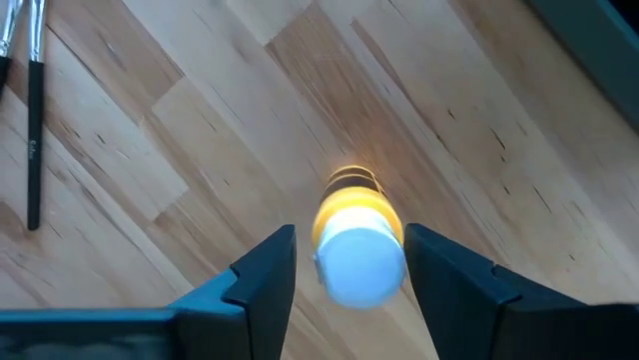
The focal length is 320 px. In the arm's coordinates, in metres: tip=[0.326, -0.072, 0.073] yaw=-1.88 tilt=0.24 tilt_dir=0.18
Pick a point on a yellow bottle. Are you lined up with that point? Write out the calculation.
Yellow bottle: at (357, 240)
Where the gripper would land: (357, 234)
Offset right in the picture ≈ 0.001 m
Offset up in the picture ≈ 0.004 m
Picture right, in the arm's axes = (cos(yaw), sin(yaw)) = (cos(-1.88), sin(-1.88)) = (-0.304, -0.953)
Picture up, in the arm's axes = (-sin(yaw), cos(yaw)) = (0.953, -0.304)
Move = offset right · picture right + offset up · picture up = 0.001 · (-0.304, -0.953) + 0.004 · (0.953, -0.304) = (0.004, -0.002) m
Target = tip + move = (0.326, -0.072) + (0.004, -0.002) = (0.330, -0.074) m
Distance to move = √(0.004² + (-0.002)²) = 0.004 m
Lined up (within 0.02 m)? 0.004 < 0.02, so yes
